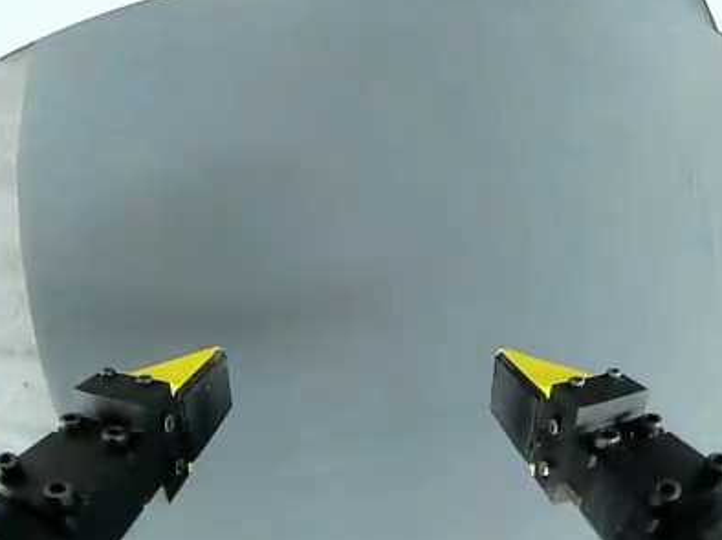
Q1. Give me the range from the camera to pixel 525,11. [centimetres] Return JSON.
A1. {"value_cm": 27.8}

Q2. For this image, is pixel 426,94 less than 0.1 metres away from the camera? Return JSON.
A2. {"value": false}

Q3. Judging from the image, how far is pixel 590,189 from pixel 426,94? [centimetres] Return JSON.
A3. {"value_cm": 16.7}

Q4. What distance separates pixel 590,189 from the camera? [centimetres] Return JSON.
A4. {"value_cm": 29.2}

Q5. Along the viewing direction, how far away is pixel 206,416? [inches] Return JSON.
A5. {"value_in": 4.1}

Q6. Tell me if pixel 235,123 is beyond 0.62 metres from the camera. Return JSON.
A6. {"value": false}

